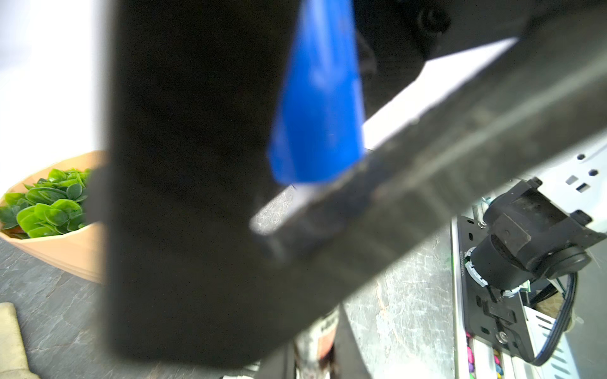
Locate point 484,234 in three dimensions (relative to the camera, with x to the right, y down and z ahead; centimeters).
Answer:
(30.5, 7.7, 36.9)

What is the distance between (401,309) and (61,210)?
1.312 feet

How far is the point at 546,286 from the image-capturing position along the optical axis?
11.77 inches

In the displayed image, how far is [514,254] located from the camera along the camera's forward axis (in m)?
0.247

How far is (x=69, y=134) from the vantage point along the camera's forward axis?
16.85 inches

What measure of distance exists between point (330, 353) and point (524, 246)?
0.290m

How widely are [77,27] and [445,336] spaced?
778 mm

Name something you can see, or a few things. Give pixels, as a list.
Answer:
- blue cap (316, 98)

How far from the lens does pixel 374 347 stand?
0.252m

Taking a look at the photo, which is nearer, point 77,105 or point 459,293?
point 459,293

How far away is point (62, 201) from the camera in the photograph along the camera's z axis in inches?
8.50

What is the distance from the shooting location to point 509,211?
0.807 ft

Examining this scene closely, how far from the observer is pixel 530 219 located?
233 millimetres

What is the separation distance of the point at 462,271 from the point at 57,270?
0.576 meters

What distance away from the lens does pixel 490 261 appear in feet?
0.941

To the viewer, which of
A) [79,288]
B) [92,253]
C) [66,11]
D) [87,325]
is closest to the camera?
[92,253]

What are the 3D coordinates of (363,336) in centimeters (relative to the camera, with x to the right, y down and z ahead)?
(6.8, 17.0, 25.9)

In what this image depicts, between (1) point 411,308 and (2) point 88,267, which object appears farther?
(1) point 411,308
